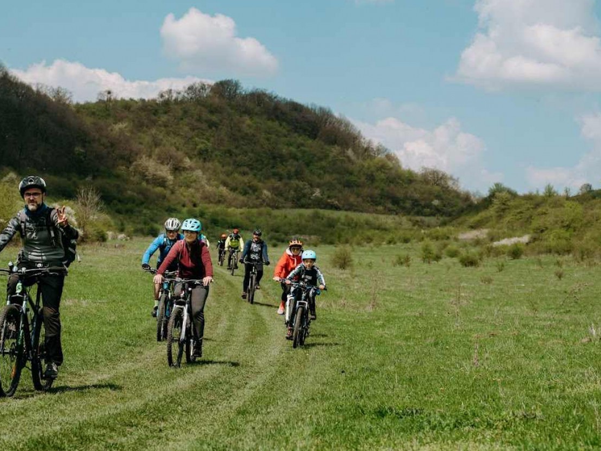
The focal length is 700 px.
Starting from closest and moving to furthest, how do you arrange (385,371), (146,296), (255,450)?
(255,450) < (385,371) < (146,296)

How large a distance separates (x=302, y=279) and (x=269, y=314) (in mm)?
5841

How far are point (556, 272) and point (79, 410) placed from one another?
36788 mm

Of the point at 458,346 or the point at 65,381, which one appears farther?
the point at 458,346

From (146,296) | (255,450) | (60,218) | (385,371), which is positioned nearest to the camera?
(255,450)

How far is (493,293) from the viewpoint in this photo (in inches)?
1290

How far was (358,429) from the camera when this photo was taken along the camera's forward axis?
278 inches

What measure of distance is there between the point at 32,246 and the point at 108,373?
2.93 metres

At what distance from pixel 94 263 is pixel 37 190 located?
3039 cm

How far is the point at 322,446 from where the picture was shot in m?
6.32

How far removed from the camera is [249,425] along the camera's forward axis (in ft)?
24.0

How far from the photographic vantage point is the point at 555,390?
30.8 ft

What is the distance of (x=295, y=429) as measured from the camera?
7.04 m

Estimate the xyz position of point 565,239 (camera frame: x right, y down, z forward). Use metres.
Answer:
(24.07, 1.26, 64.71)

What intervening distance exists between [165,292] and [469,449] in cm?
848

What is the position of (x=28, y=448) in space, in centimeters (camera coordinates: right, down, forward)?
(-237, 195, 597)

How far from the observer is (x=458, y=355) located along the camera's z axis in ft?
45.6

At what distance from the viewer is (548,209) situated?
7748cm

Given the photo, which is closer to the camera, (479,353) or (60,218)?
(60,218)

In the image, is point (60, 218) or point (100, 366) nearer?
point (60, 218)

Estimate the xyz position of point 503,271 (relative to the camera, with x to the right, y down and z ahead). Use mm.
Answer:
(13585, 3059, 47380)

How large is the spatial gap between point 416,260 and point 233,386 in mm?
54439

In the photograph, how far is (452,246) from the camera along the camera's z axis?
222 feet
